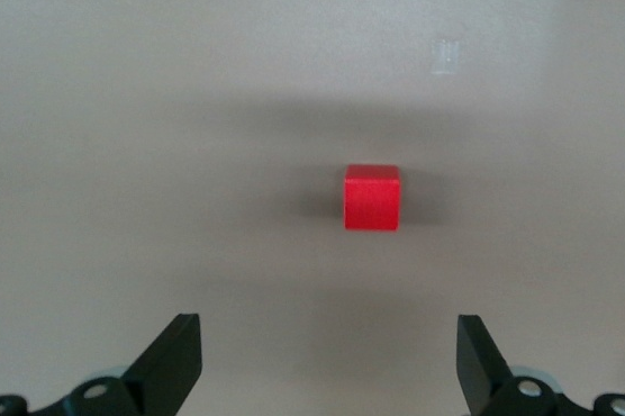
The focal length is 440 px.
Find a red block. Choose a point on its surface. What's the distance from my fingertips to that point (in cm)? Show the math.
Where the fingertips would meet: pixel (330, 324), depth: about 16.4 cm
Red block: pixel (372, 186), depth: about 38.1 cm
Ahead = object depth - fingertip depth = 38.1 - 16.4 = 21.7 cm
Right of the fingertips: about 2.3 cm
Down from the fingertips: about -4.0 cm
Distance = sqrt(ahead^2 + right^2 + down^2) = sqrt(21.7^2 + 2.3^2 + (-4.0)^2) = 22.2 cm
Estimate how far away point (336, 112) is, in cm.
41.2
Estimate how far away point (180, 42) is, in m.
0.400
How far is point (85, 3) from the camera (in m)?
0.394
